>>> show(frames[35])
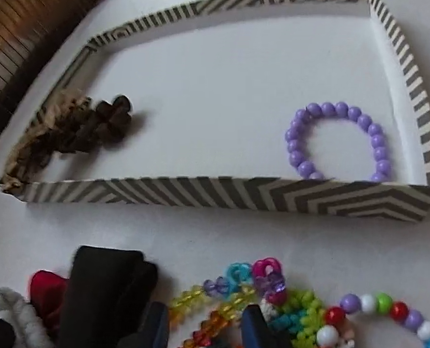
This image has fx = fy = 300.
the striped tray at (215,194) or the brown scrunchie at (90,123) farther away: The brown scrunchie.
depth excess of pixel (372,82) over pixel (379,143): 3.6 centimetres.
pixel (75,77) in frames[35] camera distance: 31.5 centimetres.
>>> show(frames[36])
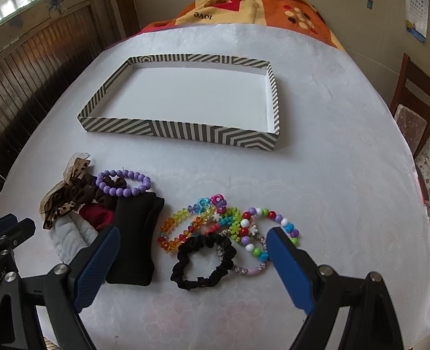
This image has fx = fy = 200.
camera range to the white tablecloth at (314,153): 28.3 centimetres.
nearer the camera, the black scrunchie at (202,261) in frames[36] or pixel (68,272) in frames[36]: Pixel (68,272) in frames[36].
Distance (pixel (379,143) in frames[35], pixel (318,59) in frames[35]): 9.9 centimetres.
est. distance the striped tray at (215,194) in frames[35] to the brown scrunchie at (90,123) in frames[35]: 14.5 centimetres.
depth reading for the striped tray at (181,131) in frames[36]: 27.4 centimetres.
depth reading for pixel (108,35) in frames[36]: 58.9 centimetres.
